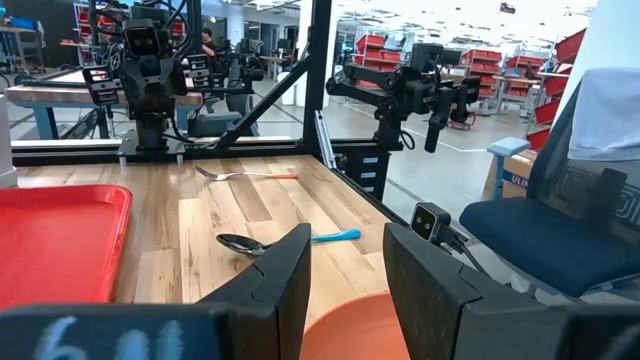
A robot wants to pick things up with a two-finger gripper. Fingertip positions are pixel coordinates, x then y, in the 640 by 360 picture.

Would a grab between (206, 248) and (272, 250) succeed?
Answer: Yes

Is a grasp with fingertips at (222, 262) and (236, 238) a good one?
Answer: Yes

